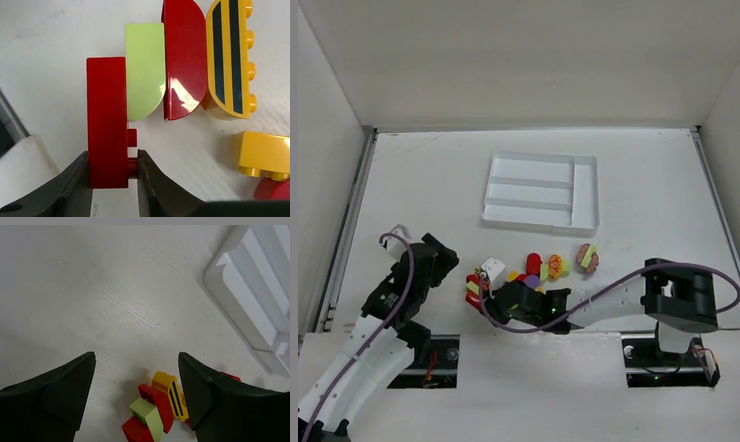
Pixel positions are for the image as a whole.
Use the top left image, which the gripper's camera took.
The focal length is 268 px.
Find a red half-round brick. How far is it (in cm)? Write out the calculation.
Pixel: (183, 52)
Edges: (166, 55), (206, 54)
Size in the image = sqrt((206 - 166)**2 + (55 - 54)**2) = 40 px
True size ~ 1.9 cm
Depth = focal length * true size / size in the image = 268 * 1.9 / 40 = 12.7 cm
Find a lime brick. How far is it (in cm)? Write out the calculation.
Pixel: (145, 79)
Edges: (144, 23), (147, 115)
Size in the image = sqrt((147 - 144)**2 + (115 - 23)**2) = 92 px
True size ~ 4.4 cm
Depth = focal length * true size / size in the image = 268 * 4.4 / 92 = 12.8 cm
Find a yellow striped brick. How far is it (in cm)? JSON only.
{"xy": [230, 52], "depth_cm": 12.4}
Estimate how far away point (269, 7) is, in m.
0.173
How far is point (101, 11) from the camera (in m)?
0.203
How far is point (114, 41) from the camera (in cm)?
19.7
